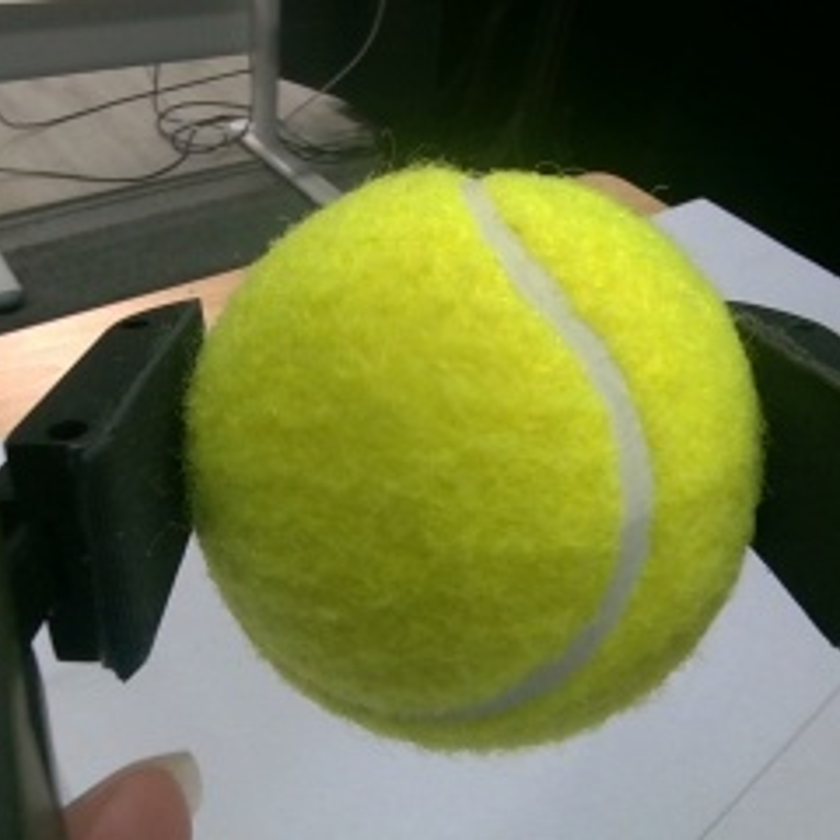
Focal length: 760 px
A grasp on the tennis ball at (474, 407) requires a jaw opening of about 7 cm.
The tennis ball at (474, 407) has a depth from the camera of 7 cm.
